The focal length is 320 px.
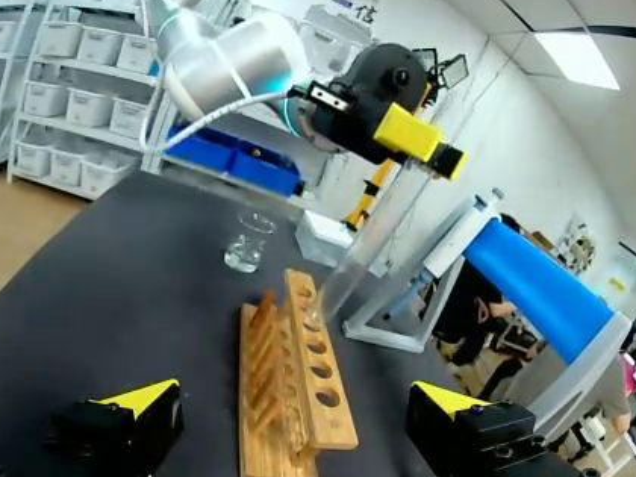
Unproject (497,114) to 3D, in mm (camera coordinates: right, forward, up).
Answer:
(1721, 2562, 1229)

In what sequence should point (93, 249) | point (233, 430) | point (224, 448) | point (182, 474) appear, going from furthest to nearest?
point (93, 249) > point (233, 430) > point (224, 448) > point (182, 474)

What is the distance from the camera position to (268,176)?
188.3 centimetres

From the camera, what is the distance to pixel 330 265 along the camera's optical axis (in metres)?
0.692

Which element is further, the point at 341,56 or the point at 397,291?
the point at 341,56

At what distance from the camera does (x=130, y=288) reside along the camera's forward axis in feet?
1.148

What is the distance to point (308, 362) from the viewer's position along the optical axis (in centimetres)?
25.9

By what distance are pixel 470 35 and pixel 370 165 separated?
160.6cm

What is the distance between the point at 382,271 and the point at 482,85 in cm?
264.2

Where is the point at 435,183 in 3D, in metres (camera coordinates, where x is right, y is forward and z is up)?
(1.065, 2.754, 0.511)

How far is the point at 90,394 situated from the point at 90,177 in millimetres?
2019

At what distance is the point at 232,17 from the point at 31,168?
176.5cm

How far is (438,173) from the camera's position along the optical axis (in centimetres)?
19.0

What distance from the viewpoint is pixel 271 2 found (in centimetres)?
190.9

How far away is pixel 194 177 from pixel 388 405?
2076mm

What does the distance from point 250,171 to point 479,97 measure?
7.003 ft

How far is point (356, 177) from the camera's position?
8.445 feet

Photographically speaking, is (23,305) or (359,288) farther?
(359,288)

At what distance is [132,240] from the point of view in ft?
1.452

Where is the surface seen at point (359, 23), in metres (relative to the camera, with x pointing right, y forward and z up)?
(0.348, 2.083, 1.694)

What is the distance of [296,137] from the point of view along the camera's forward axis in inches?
93.77

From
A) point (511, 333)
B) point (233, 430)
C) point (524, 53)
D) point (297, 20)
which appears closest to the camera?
point (233, 430)

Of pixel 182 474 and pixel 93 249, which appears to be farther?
pixel 93 249
